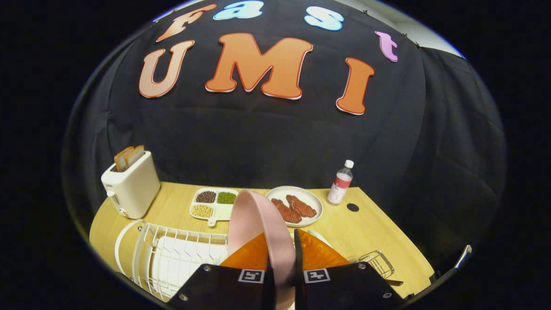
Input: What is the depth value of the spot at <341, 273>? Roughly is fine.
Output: 5 cm
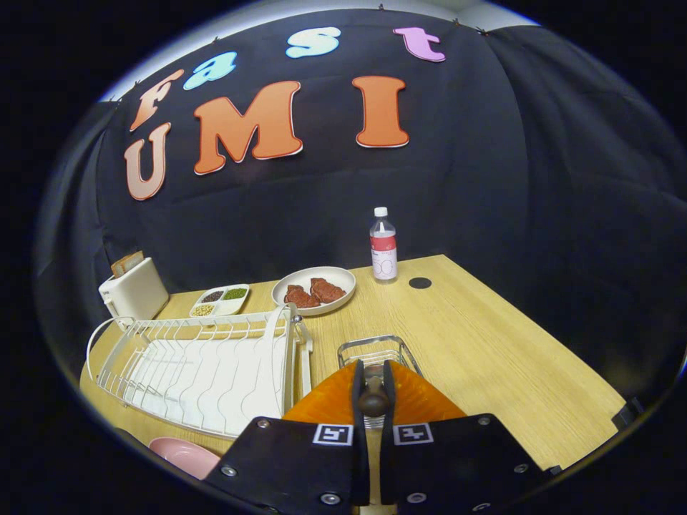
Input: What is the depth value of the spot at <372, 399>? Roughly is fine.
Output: 8 cm
